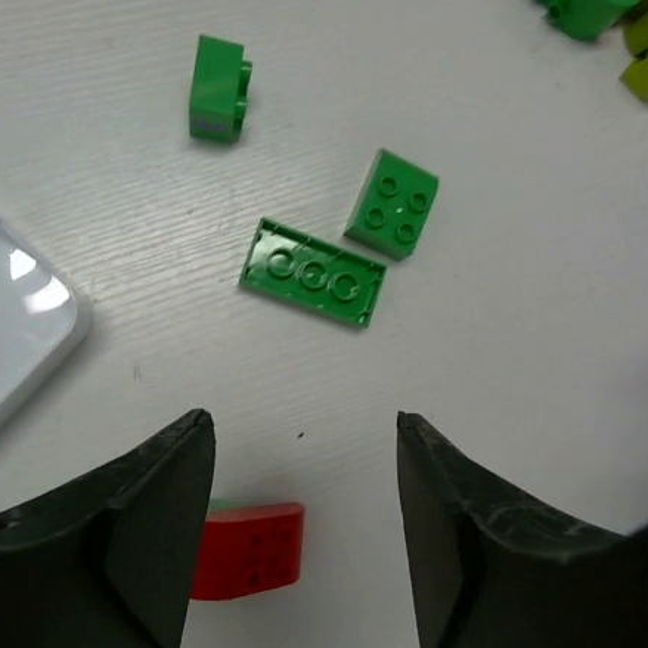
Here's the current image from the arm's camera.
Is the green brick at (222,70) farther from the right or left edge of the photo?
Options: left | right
right

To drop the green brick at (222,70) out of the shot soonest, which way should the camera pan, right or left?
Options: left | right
right

